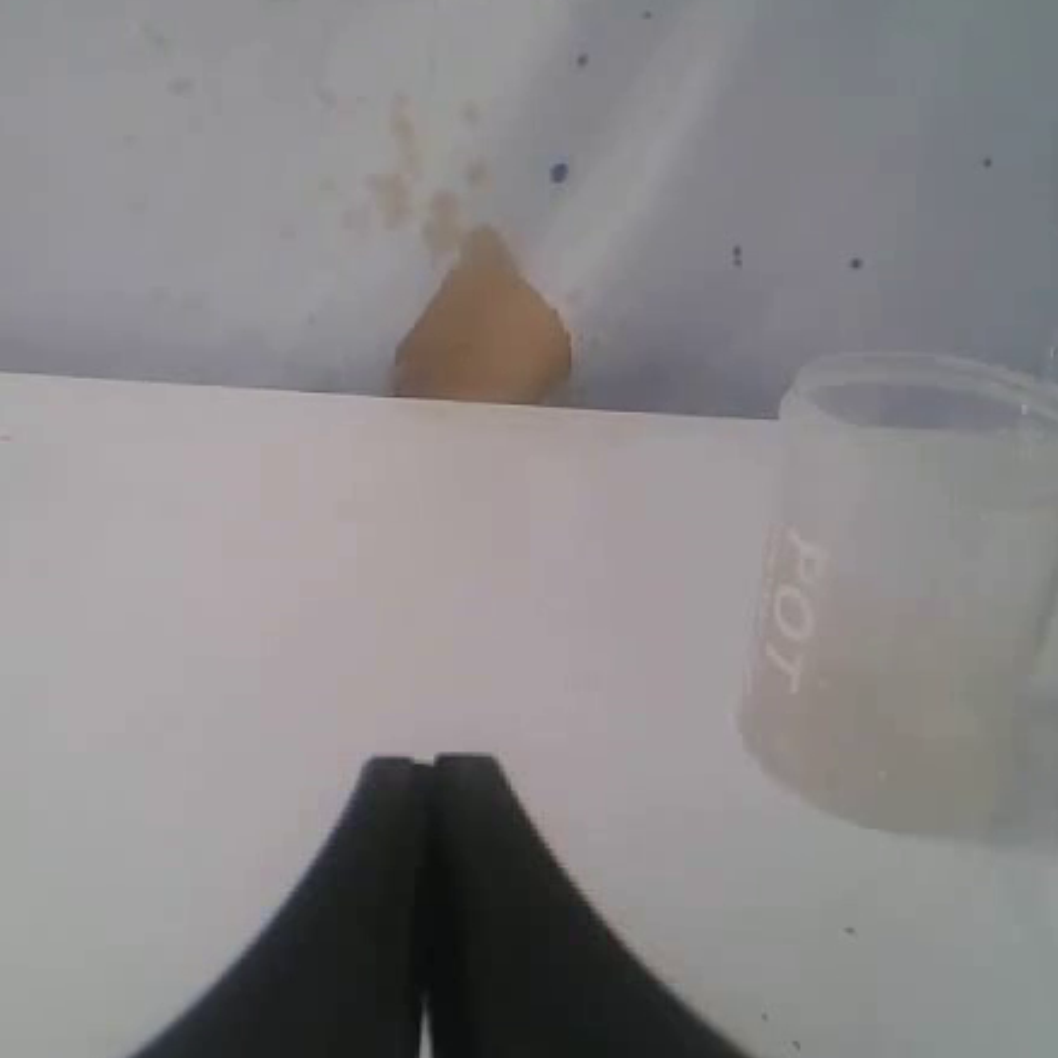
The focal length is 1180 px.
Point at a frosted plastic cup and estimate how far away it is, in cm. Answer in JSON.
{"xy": [941, 480], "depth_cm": 34.1}
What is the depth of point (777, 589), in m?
0.391
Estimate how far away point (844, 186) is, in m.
0.631
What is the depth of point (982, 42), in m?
0.579
